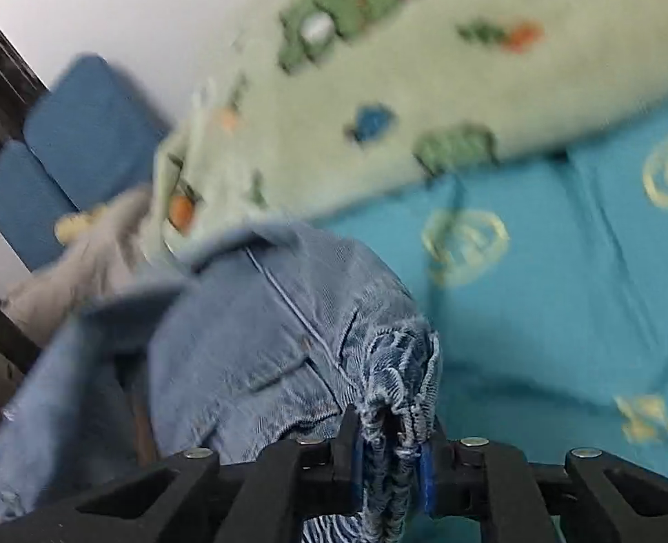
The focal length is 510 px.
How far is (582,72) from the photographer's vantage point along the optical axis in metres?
0.345

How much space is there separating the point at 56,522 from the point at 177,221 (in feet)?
2.005

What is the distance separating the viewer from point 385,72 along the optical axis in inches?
18.88

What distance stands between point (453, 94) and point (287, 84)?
21.4 centimetres

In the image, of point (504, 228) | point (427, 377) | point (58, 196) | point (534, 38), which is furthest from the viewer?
point (58, 196)

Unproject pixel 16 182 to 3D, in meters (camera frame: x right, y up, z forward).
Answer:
(-0.889, 0.252, 1.223)

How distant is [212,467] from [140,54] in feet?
4.076

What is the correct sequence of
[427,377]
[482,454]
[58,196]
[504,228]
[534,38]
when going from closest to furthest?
1. [482,454]
2. [427,377]
3. [504,228]
4. [534,38]
5. [58,196]

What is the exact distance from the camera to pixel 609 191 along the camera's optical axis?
31.5 cm

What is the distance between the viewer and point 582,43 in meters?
0.349

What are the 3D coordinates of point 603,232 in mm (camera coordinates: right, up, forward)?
(168, 26, 291)

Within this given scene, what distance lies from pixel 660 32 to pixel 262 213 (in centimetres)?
42.5

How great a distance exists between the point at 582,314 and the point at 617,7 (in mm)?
270

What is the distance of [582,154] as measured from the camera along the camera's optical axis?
0.359 metres

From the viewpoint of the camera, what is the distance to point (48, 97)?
1.118m

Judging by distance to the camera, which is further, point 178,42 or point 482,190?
point 178,42

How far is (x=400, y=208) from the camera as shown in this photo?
439mm

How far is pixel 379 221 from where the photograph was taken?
1.468ft

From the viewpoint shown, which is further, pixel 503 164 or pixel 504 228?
pixel 503 164

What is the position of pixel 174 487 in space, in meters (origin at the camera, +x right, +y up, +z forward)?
(-0.027, -0.035, 0.076)

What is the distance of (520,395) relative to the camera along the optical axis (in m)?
0.227

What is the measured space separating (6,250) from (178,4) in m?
1.080

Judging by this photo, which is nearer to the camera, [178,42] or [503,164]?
[503,164]
